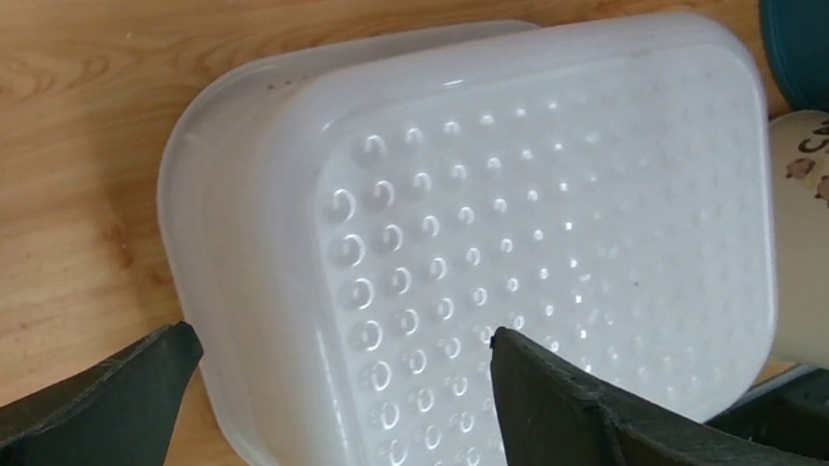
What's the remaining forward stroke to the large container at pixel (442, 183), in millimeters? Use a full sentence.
Counting only the direction the gripper points, the large container at pixel (442, 183) is ahead of the jaw tips by 96 mm.

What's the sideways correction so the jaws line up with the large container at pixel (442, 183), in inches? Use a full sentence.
The left/right gap between the gripper fingers and the large container at pixel (442, 183) measures 1.7 in to the right.

